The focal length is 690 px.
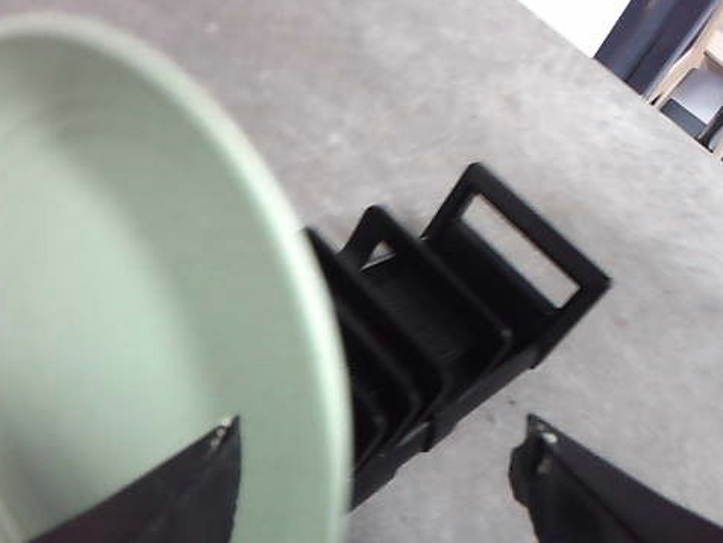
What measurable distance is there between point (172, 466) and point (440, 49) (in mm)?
716

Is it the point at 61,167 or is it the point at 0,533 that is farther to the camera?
the point at 0,533

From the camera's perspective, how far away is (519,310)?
0.437 m

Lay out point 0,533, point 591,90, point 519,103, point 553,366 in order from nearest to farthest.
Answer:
point 0,533, point 553,366, point 519,103, point 591,90

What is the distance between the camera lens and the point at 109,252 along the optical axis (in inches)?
8.26

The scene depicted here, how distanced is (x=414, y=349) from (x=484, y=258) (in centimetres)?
15.9

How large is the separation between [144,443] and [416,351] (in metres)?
0.134

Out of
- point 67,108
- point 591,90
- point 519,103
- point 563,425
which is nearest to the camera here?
point 67,108

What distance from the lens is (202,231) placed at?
0.177m

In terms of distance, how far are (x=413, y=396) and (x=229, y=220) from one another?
0.487ft

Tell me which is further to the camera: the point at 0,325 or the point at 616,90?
the point at 616,90

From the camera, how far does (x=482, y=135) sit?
65.5 centimetres

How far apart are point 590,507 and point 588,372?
1.293ft

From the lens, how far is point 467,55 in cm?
78.0

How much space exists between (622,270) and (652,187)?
0.631 ft

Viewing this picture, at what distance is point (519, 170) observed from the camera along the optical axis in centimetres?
63.7

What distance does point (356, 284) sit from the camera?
32.3 centimetres

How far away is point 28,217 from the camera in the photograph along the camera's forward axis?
224mm

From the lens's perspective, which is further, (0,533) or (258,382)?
(0,533)

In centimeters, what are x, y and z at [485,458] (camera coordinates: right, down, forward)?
(7.0, 10.5, 38.0)

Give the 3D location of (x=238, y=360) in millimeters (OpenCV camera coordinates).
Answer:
(-31, 22, 173)

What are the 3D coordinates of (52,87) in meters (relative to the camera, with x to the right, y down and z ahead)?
(-0.085, -0.051, 0.195)

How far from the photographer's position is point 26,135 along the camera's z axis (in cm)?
21.2
